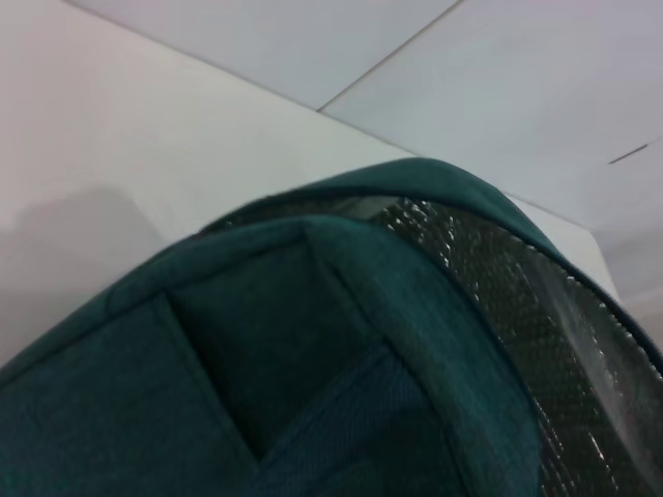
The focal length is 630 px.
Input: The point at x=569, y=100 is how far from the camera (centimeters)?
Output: 56.6cm
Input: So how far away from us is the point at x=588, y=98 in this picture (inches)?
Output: 22.4in
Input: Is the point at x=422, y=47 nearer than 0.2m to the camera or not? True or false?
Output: False
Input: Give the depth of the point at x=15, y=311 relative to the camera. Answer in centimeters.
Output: 27.8cm
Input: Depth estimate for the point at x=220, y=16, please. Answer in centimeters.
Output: 40.0cm
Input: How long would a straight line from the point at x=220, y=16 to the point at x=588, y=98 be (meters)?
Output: 0.346m
